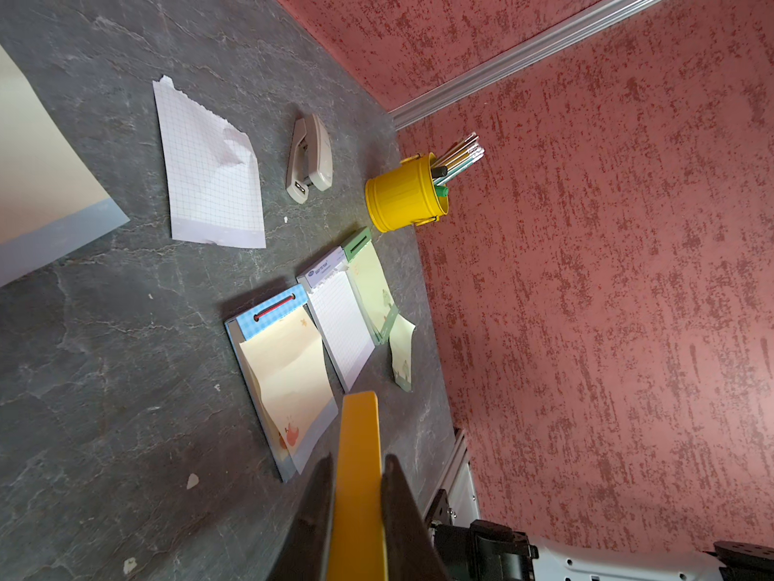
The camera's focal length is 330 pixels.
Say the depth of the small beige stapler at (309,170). Approximately 359 millimetres.
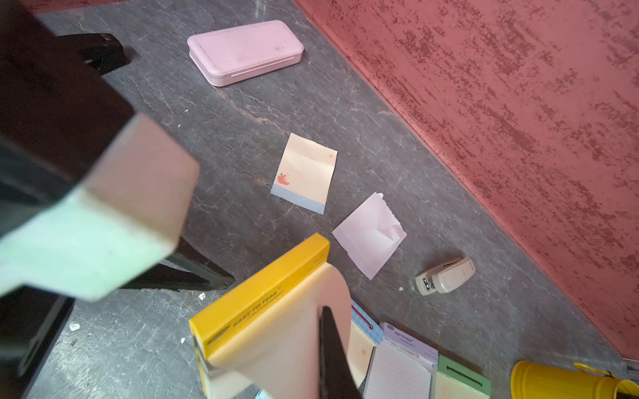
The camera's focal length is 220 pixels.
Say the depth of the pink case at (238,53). Approximately 390 millimetres.
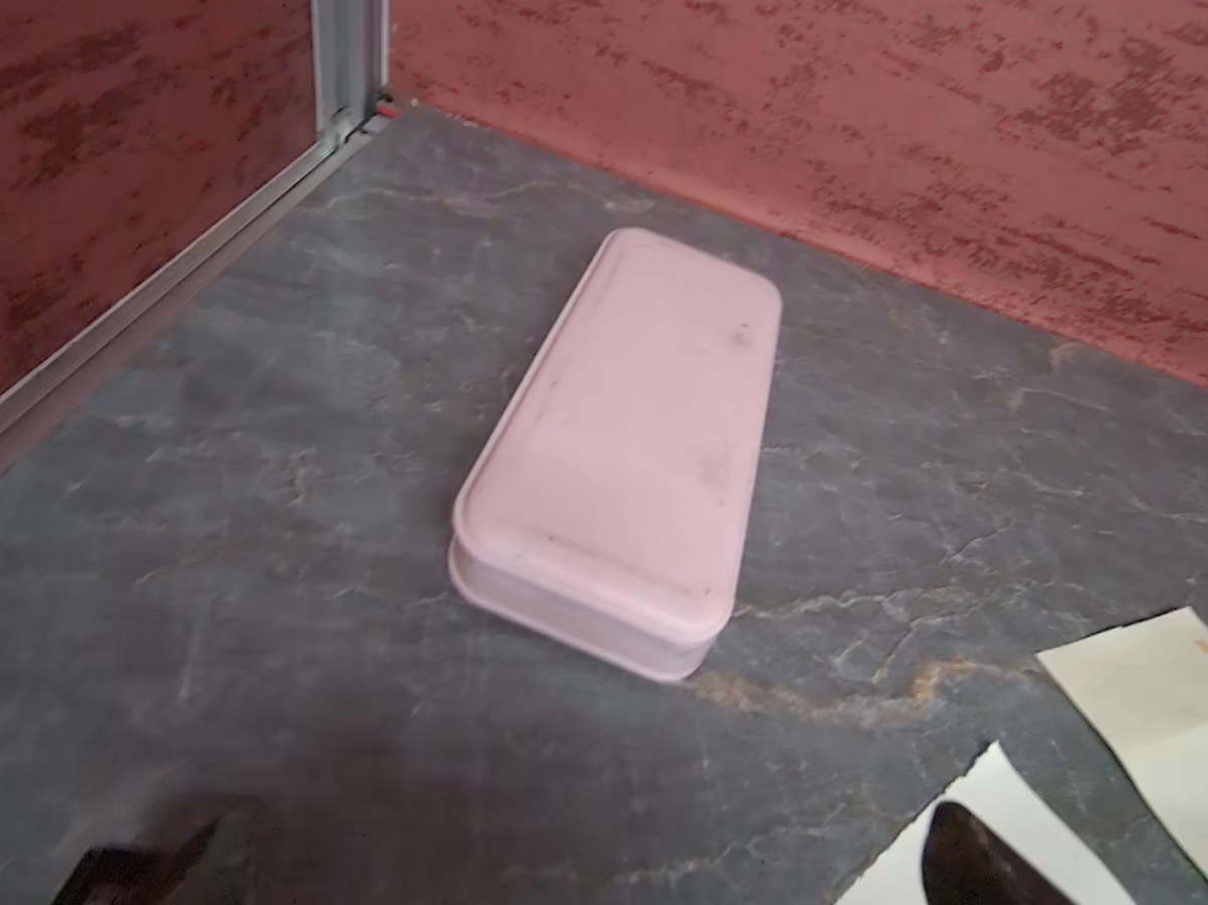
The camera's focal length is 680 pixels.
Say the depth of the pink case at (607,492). Approximately 218 millimetres.
